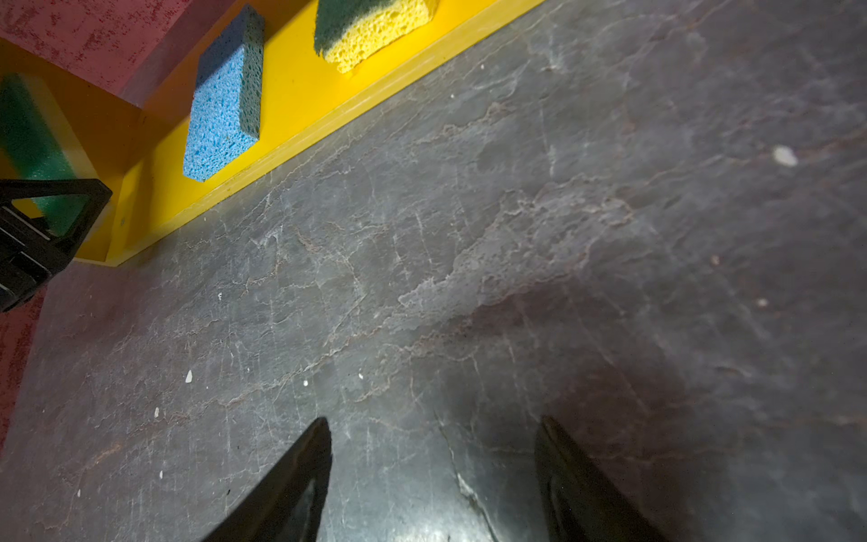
fingertips → the blue sponge (cm)	24.7
